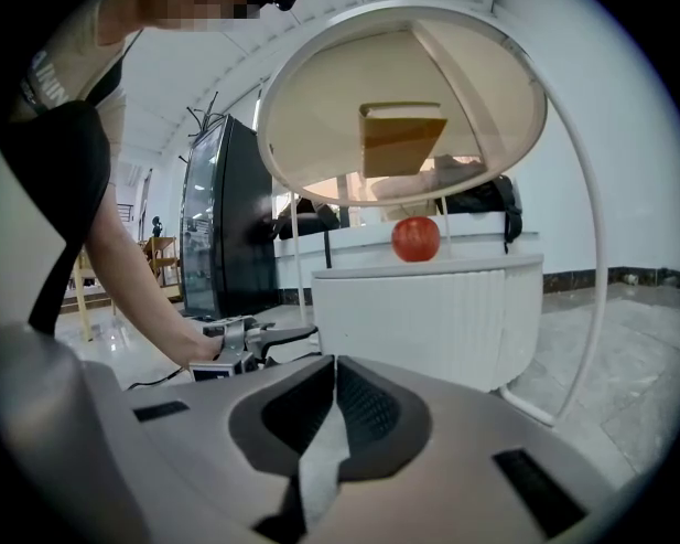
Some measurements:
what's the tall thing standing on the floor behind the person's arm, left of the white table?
it's a tall black cabinet with a glass front.

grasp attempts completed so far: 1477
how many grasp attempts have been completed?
1477 grasp attempts have been completed so far.

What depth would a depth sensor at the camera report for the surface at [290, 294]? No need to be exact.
1.01 m

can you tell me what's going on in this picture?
a gripper is in front of a white two-level table with a red apple on the lower level and a book seen through the clear round top, while a person reaches in from the left near a black cabinet.

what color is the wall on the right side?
the wall on the right is white.

